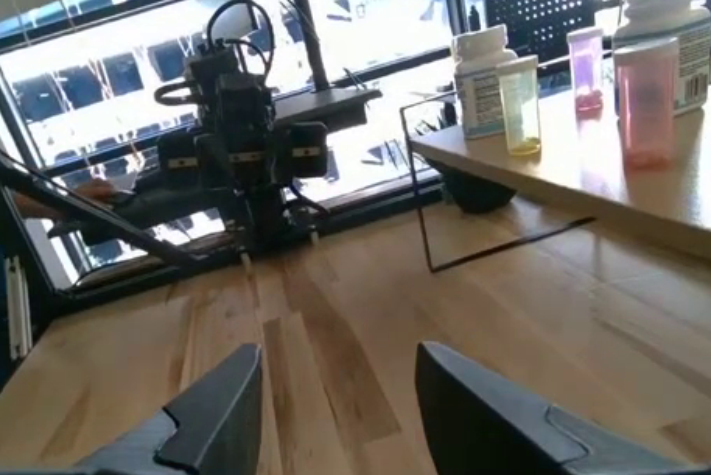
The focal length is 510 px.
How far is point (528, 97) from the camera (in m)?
0.352
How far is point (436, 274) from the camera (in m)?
0.559
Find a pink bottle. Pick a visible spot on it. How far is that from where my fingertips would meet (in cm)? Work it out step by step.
Where the fingertips would meet: at (347, 364), depth ≈ 10.9 cm
Pink bottle: at (643, 59), depth ≈ 24.8 cm
Ahead = object depth - fingertip depth = 24.8 - 10.9 = 13.9 cm
Right of the fingertips ≈ 16.1 cm
Down from the fingertips ≈ -12.6 cm
Total distance = √(ahead² + right² + down²) = √(13.9² + 16.1² + (-12.6)²) = 24.7 cm
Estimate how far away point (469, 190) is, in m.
0.675
